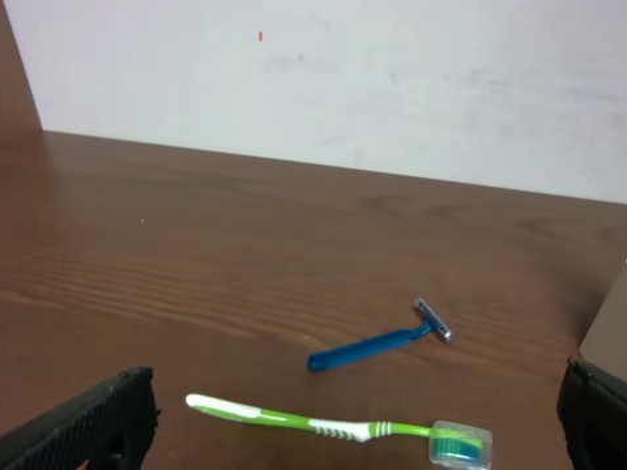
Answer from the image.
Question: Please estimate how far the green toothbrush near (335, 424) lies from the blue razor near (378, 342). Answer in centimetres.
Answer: 8.1 cm

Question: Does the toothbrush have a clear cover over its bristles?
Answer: Yes, a clear cover is over the toothbrush's bristles.

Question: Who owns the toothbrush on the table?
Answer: I can't tell from the photo who owns the toothbrush.

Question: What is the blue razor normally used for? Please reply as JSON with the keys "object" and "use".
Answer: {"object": "blue razor", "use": "shaving hair"}

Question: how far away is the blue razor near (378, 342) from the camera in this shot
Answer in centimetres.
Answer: 32.3 cm

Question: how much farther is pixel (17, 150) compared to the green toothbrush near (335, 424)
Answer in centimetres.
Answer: 36.4 cm

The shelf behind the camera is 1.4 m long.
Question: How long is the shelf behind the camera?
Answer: The shelf behind the camera is 1.4 m long.

